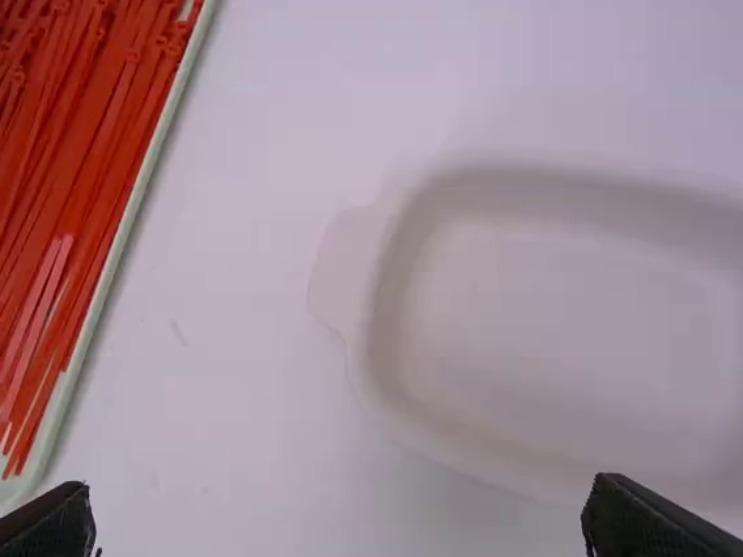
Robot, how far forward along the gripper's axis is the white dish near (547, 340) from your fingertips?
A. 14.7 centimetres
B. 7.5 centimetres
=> A
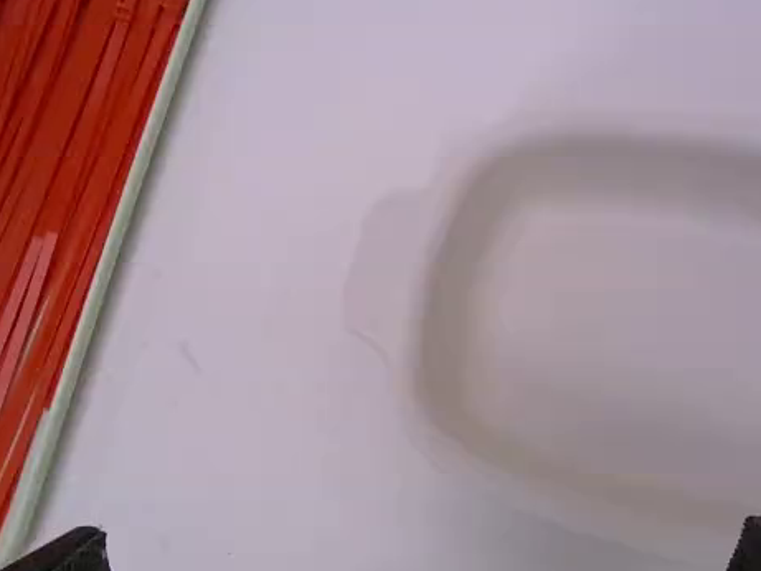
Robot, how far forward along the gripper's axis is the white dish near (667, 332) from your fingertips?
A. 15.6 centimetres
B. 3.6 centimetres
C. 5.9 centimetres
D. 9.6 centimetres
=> A
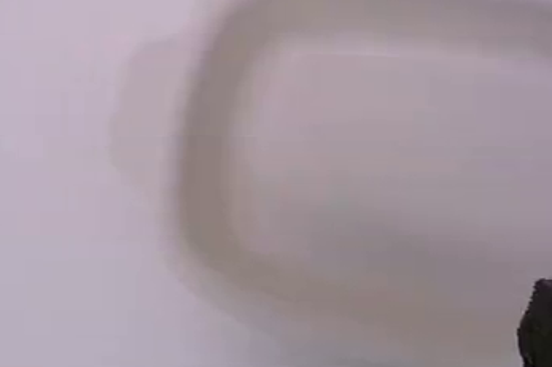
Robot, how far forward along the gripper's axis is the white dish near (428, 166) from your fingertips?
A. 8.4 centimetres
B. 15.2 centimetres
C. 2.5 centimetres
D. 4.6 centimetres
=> B
